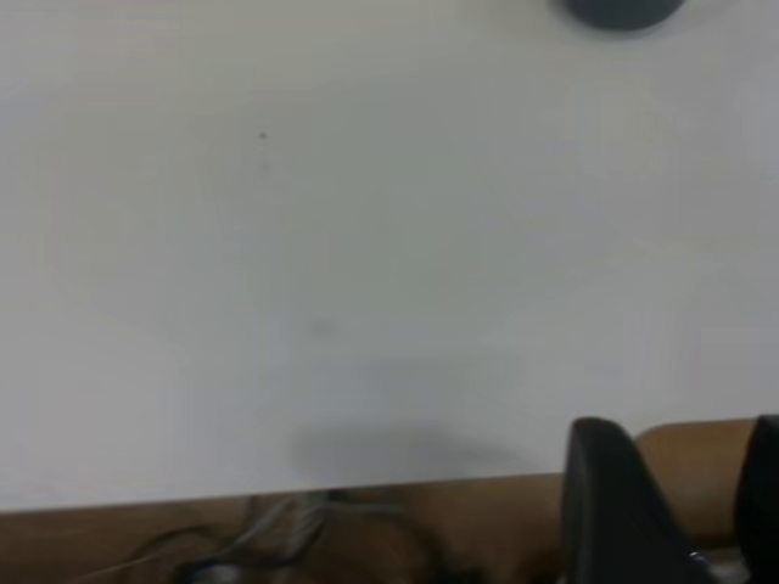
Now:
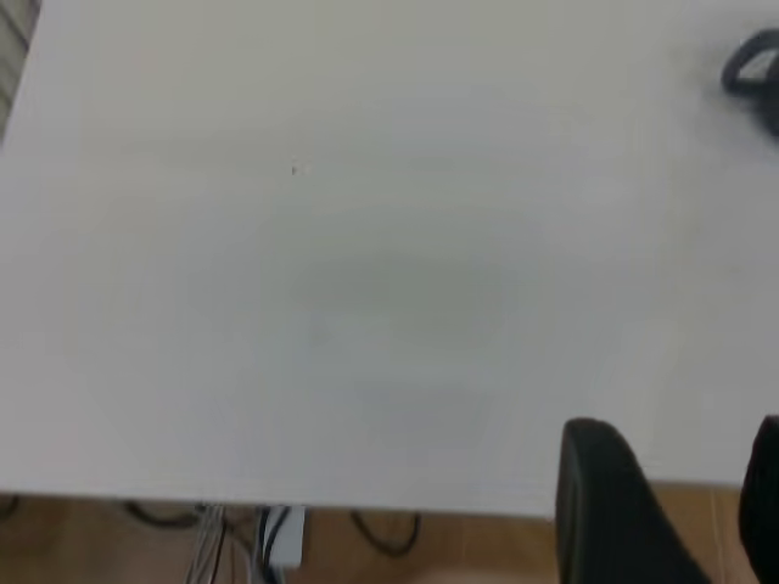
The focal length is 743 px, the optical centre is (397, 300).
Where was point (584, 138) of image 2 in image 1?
[573, 52]
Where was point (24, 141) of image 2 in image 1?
out of view
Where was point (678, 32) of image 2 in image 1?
out of view
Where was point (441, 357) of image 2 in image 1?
[442, 323]
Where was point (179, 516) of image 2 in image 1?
hidden
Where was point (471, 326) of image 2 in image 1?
[470, 286]
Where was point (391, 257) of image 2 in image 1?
[377, 220]
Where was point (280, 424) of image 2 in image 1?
[289, 412]
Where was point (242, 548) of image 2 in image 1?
hidden
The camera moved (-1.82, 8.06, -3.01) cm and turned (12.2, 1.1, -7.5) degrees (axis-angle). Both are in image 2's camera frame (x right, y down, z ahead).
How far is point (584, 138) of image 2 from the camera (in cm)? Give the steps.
In image 1: (573, 52)
Lens distortion: small
Without the rotation = (573, 52) rotated by (-12.2, -1.1, 7.5) degrees = (570, 241)
Shift in y = 241 - 138 = 103 px
Pixels from centre = 241 - 300 = -59 px
Depth = (focal length · move down - pixels from centre · move ahead) / shift = (743 · 8.06 - (-59) · (-3.01)) / 103 = (5988.58 - 177.59) / 103 = 5810.99 / 103 = 56.4 cm
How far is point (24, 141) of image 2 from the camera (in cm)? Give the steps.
In image 1: out of view, so can't triangulate
Depth ≈ 56.5 cm
